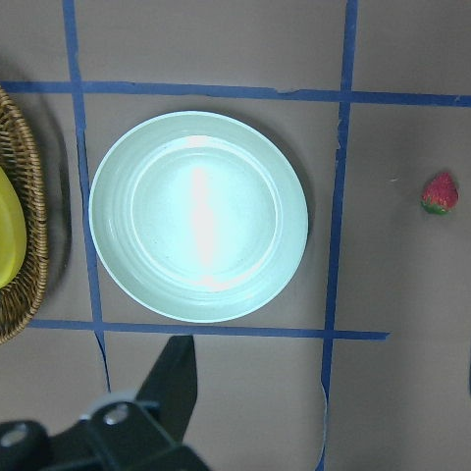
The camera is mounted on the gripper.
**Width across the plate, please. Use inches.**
The plate measures 7.8in across.

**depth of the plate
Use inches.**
The distance from the camera to the plate comes out to 16.9in.

